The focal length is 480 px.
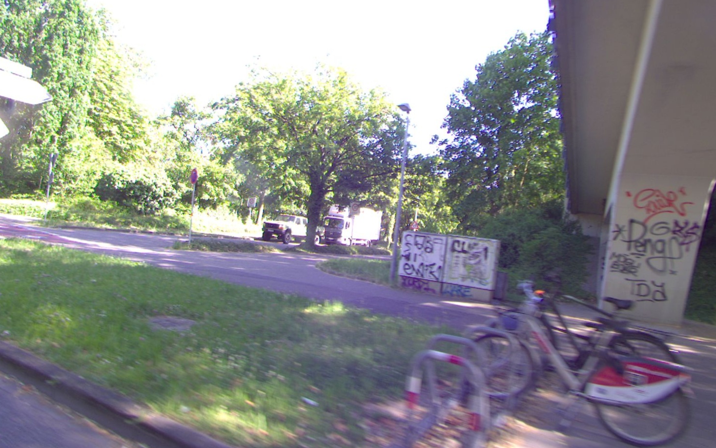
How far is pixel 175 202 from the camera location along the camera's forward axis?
35803 millimetres

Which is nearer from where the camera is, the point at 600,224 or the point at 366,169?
the point at 600,224

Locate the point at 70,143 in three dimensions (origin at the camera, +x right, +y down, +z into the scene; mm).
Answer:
(-16715, -4496, 28147)

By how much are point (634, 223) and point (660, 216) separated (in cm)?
48

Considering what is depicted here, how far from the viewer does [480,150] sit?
947 inches

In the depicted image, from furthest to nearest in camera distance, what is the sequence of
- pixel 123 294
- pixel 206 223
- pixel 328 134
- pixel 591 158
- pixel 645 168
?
pixel 206 223
pixel 328 134
pixel 591 158
pixel 645 168
pixel 123 294

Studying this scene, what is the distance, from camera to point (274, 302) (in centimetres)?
738

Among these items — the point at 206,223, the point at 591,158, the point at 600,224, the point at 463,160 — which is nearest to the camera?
the point at 591,158

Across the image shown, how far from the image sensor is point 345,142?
89.6 ft

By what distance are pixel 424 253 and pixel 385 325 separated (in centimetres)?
508

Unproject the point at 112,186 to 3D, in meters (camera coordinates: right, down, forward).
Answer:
(-15.93, -2.34, 31.36)

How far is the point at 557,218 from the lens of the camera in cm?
2161

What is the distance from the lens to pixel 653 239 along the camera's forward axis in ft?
33.4

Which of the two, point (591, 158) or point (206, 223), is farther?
point (206, 223)

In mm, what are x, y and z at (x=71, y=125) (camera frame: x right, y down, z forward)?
(-17335, -5740, 29421)

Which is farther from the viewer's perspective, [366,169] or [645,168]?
[366,169]

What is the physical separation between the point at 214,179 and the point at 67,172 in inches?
366

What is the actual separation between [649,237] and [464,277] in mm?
3932

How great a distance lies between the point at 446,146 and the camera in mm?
22710

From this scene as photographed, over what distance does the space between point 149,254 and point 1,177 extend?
2598 cm

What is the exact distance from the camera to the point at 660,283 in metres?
10.4

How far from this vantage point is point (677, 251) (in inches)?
396

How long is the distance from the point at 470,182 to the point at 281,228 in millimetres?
15688
